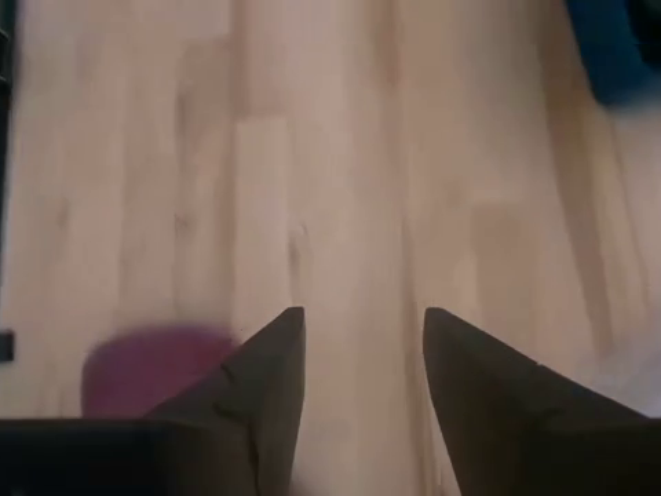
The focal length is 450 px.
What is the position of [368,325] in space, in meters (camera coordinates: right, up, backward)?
(0.028, -0.059, -0.337)

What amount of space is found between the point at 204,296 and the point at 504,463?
308mm

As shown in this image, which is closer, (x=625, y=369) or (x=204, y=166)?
(x=625, y=369)

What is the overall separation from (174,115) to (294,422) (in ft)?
1.132

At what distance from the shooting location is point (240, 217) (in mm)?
359

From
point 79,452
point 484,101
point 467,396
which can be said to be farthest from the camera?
point 484,101

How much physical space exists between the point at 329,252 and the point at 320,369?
0.291 ft

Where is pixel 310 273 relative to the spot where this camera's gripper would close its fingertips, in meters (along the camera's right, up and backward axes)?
(-0.026, -0.001, -0.238)

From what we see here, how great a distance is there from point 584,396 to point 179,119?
37.6cm

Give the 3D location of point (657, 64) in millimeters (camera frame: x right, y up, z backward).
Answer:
(210, 118, -285)

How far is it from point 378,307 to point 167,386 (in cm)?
15.9

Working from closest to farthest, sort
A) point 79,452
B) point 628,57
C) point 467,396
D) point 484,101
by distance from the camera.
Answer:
point 79,452 → point 467,396 → point 628,57 → point 484,101

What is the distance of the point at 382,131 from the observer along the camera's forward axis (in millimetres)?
360

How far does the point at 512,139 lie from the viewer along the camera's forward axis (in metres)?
0.349

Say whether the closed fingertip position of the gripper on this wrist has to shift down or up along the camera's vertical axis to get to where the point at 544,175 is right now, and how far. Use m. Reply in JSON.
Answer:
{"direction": "up", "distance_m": 0.075}

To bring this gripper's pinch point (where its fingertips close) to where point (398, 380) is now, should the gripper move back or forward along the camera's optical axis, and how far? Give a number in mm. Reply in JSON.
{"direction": "forward", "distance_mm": 219}

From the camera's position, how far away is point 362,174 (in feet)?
1.166

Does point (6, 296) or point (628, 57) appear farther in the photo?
point (6, 296)

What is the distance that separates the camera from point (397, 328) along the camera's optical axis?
0.335m

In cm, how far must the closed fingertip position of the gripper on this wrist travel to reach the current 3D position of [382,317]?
23.2

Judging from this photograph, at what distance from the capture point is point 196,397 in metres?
0.063

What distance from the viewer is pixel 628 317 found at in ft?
1.048

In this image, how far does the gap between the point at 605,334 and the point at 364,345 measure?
17.3cm

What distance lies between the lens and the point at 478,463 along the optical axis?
0.262 feet

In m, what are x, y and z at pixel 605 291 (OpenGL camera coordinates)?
(0.201, -0.032, -0.325)

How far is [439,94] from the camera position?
1.181 feet

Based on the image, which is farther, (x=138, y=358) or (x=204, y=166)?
(x=204, y=166)
